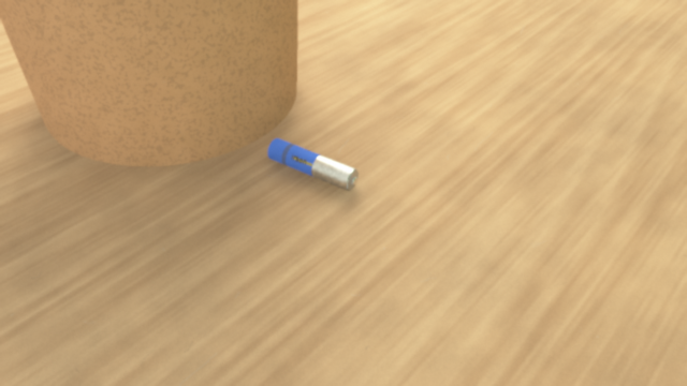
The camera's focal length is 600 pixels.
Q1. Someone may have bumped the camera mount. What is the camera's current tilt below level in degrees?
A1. 40°

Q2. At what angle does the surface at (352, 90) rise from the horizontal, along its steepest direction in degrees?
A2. 0°

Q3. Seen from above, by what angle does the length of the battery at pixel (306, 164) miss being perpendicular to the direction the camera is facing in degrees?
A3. 32°

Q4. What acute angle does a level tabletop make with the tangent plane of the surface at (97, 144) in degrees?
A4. 87°

